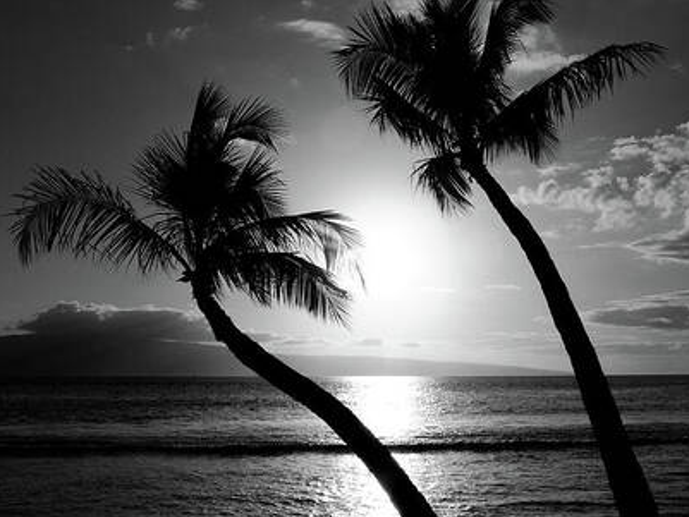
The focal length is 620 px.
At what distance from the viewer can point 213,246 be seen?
7.22 m

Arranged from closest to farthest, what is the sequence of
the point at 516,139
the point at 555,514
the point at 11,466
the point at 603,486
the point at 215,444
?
the point at 516,139 < the point at 555,514 < the point at 603,486 < the point at 11,466 < the point at 215,444

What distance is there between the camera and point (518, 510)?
58.7 ft

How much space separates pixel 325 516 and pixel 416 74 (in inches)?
516

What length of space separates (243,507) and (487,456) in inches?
650

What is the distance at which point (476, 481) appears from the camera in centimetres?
2350

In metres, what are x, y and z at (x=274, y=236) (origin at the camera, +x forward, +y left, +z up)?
(7.59, 0.86, 0.27)

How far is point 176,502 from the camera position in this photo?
63.7ft

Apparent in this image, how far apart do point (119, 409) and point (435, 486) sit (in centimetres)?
5200

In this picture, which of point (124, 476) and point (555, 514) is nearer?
point (555, 514)

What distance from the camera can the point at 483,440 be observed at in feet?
126

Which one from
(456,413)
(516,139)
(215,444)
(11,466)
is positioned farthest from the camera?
(456,413)

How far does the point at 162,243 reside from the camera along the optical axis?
741cm

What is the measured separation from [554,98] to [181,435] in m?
36.7

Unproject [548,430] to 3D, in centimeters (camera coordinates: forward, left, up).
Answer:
(4418, -1456, -1224)

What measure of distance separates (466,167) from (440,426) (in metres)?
44.3

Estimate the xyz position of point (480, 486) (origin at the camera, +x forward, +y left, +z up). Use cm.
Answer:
(2231, -488, -822)

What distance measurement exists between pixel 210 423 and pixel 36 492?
99.0 feet

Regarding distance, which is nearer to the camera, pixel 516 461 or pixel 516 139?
pixel 516 139

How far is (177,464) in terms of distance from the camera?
27.8 metres

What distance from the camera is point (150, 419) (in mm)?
53471

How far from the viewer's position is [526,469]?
26.2 m

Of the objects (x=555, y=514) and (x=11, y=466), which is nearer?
(x=555, y=514)
